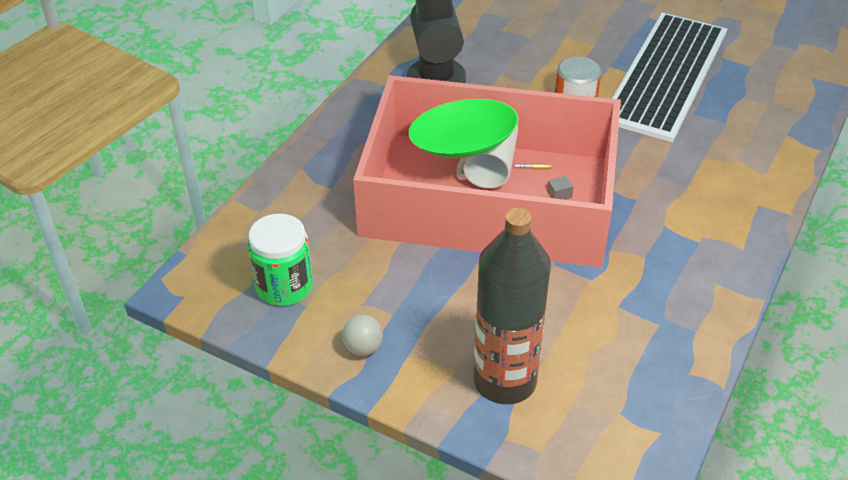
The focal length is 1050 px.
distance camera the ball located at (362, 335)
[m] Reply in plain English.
Maybe 1.43 metres.
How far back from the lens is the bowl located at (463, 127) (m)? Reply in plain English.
About 1.69 metres.
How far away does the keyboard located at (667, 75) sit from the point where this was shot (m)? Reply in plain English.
1.90 metres, roughly.
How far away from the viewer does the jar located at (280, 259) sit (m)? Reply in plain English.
1.47 metres.
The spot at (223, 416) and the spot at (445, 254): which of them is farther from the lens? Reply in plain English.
The spot at (223, 416) is deeper.
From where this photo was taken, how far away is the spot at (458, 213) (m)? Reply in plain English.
Close to 1.56 metres.
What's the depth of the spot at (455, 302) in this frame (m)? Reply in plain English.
Roughly 1.54 metres from the viewpoint.
